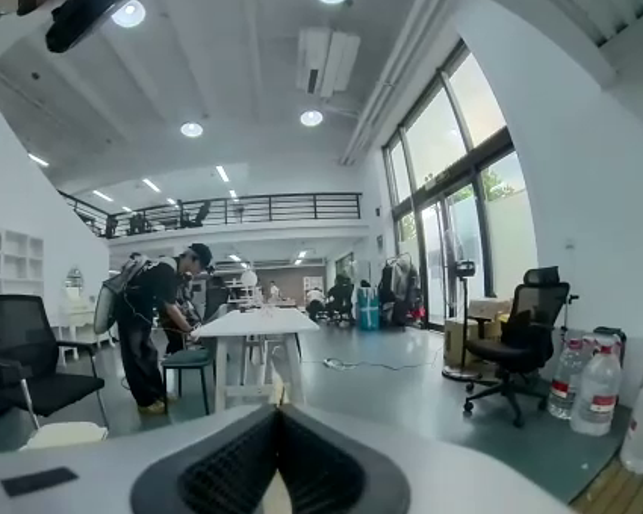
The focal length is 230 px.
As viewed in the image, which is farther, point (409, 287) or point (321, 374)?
point (409, 287)

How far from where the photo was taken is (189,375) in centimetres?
190.8

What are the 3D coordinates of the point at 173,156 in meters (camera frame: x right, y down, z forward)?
(-3.829, -2.858, 5.237)

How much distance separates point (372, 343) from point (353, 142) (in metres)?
4.79

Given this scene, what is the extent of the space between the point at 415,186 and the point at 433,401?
3.96 m

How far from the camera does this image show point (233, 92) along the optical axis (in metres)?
4.53

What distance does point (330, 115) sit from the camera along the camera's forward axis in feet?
17.70

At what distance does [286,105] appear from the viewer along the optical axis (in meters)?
5.03

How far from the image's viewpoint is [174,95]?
4.17 m

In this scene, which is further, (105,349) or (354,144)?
(354,144)

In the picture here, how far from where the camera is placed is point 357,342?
3.33m

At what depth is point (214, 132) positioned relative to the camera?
5260 millimetres

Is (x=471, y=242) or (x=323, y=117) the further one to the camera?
(x=323, y=117)

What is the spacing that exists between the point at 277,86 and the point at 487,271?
5.23 m

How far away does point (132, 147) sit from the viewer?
4743mm

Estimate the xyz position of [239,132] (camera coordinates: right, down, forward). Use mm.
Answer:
(-1992, -3296, 5446)

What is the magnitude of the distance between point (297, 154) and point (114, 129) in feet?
16.00
